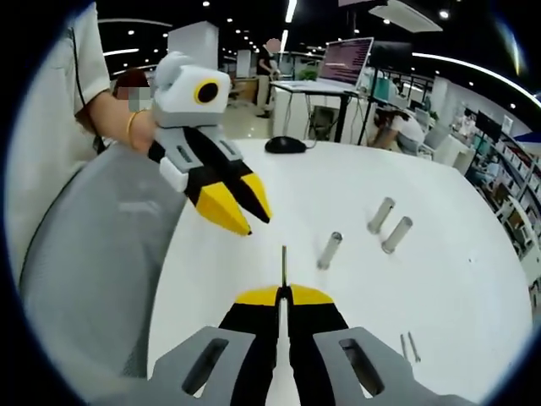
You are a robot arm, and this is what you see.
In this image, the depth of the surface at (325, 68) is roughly 25.1 in.
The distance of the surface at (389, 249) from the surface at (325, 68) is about 32.3 in.
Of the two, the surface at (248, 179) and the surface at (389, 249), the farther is the surface at (389, 249).
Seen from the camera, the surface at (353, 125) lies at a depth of 70.1 in.
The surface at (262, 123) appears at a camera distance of 115.9 in.
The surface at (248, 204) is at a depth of 6.3 in.
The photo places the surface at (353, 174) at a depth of 15.8 in.
